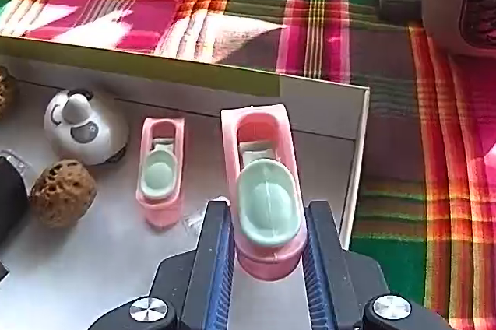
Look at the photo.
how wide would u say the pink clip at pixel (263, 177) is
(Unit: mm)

Approximately 17 mm

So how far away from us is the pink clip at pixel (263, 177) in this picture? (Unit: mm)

Approximately 114 mm

